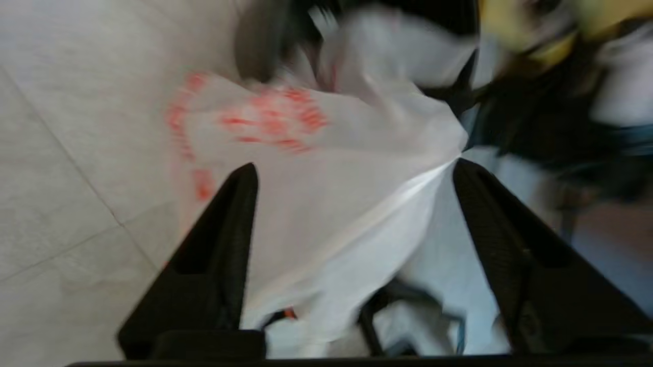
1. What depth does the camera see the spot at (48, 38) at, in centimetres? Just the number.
44.2
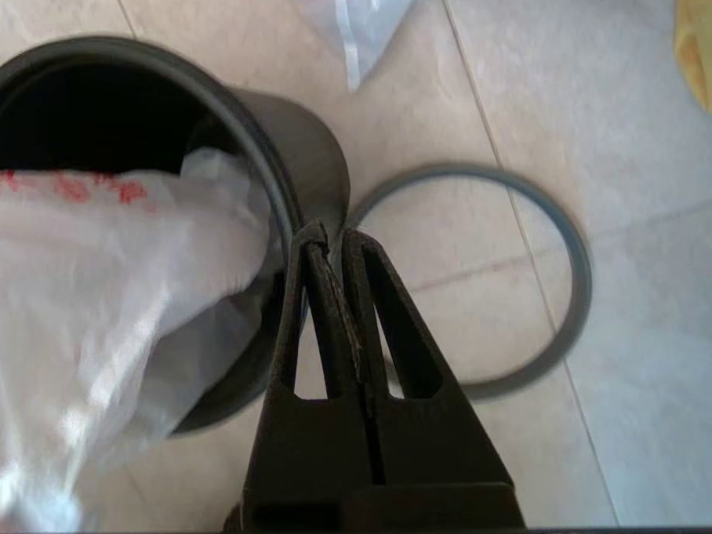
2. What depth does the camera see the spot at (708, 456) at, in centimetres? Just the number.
55.1
